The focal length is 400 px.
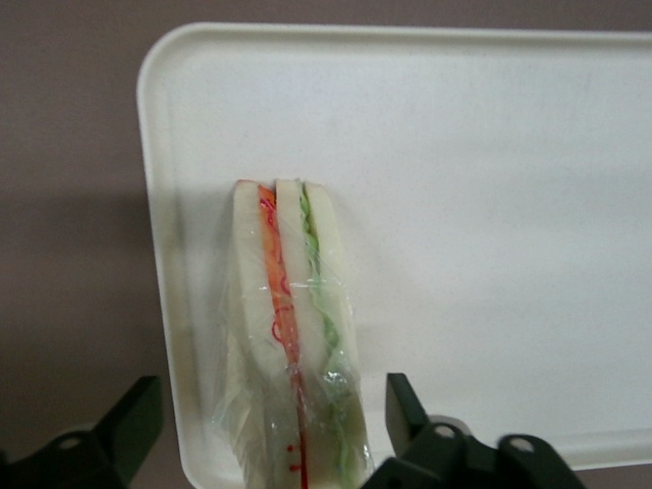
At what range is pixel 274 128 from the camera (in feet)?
0.681

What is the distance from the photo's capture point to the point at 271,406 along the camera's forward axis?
146mm

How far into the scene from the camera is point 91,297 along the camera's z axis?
21.8 cm

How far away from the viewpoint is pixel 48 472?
9.1cm

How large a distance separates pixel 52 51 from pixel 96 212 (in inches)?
3.09

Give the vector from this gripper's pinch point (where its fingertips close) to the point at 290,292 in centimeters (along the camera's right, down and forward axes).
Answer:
(-0.4, -3.4, 0.5)

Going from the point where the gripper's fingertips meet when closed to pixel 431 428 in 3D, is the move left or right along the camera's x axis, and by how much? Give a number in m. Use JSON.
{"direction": "right", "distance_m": 0.041}

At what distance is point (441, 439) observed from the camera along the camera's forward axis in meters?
0.104

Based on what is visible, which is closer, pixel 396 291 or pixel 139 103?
pixel 139 103

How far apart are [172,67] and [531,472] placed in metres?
0.216

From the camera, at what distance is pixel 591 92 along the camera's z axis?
22.2cm

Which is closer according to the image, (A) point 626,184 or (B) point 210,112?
(B) point 210,112

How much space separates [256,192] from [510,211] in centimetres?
14.8

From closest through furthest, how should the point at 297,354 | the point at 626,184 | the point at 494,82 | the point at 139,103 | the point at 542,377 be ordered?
the point at 297,354, the point at 139,103, the point at 494,82, the point at 626,184, the point at 542,377

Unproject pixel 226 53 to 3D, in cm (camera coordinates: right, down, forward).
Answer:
(-5.1, -9.9, 19.7)

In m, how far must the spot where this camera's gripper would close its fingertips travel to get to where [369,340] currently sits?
0.085

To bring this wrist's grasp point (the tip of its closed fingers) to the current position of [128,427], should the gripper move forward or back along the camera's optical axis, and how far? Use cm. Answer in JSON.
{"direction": "back", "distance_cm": 4.5}

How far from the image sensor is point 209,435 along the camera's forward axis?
242 mm

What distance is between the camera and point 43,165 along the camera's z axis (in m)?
0.200

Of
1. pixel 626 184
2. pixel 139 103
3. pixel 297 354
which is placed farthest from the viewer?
pixel 626 184

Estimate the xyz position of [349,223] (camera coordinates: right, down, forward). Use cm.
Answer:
(1.2, -1.5, 22.3)

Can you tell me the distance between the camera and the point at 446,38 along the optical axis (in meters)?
0.206

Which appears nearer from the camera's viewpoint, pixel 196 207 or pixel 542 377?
pixel 196 207

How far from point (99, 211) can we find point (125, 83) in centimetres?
6.7

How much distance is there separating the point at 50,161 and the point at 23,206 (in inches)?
1.09

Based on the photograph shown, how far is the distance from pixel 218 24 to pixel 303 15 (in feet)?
0.138

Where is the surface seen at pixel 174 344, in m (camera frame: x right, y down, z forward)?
(-0.088, 0.054, 0.224)
